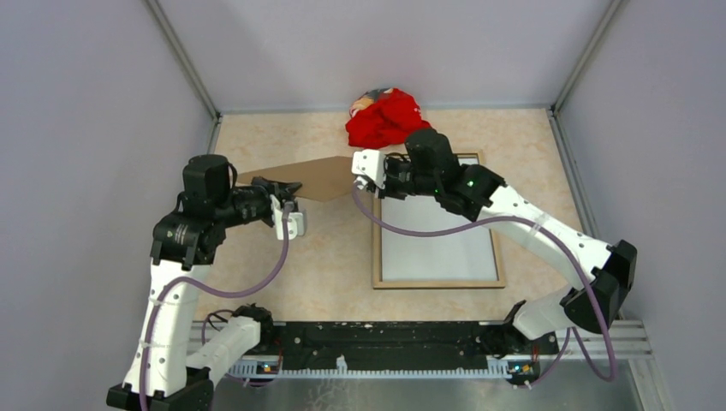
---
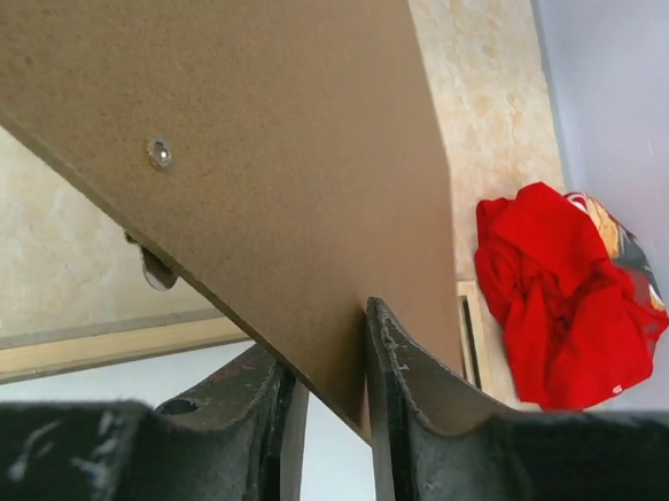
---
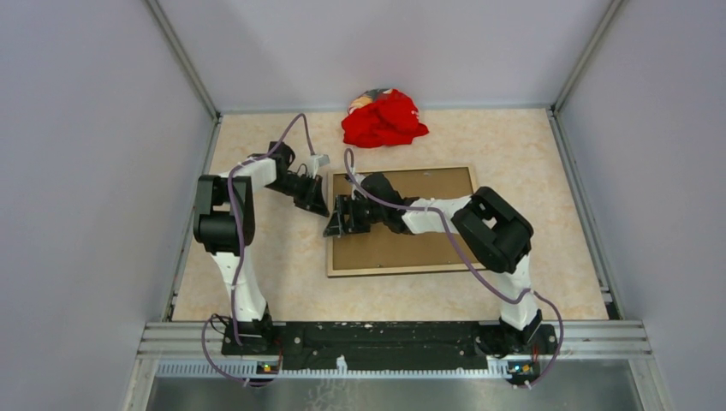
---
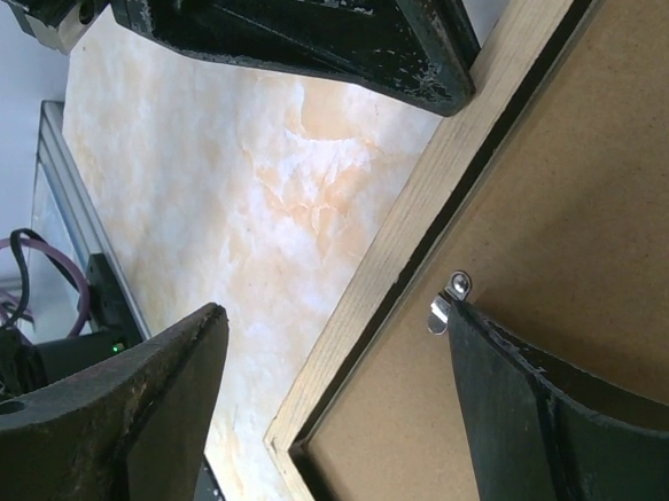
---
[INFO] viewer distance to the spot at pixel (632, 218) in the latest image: 112 mm
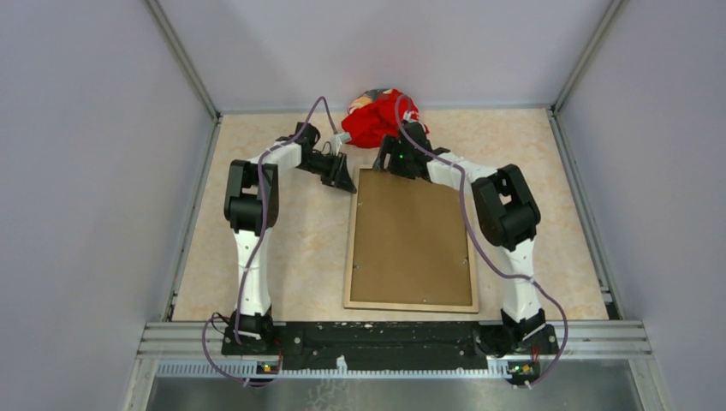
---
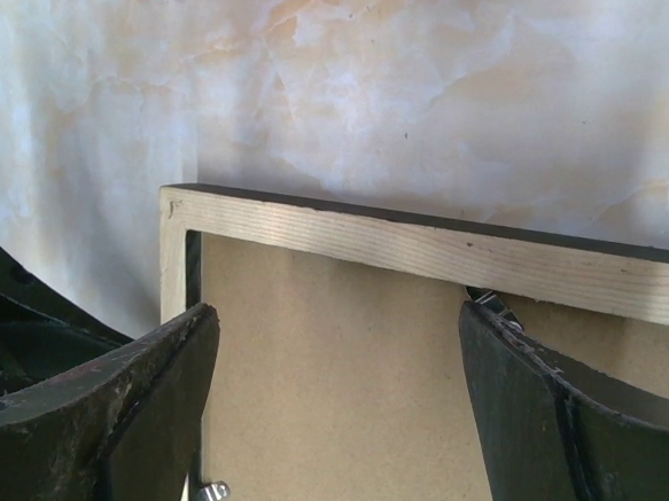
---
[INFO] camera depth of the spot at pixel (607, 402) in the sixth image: 75 mm
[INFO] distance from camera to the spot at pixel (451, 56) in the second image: 550 mm
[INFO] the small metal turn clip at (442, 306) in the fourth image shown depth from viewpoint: 155 mm
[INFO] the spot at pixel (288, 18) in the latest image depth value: 176 mm
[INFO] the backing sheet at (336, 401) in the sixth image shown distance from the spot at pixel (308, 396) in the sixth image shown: 12 mm
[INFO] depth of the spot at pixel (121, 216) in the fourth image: 397 mm
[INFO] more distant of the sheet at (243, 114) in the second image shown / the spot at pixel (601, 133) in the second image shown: the spot at pixel (601, 133) in the second image shown
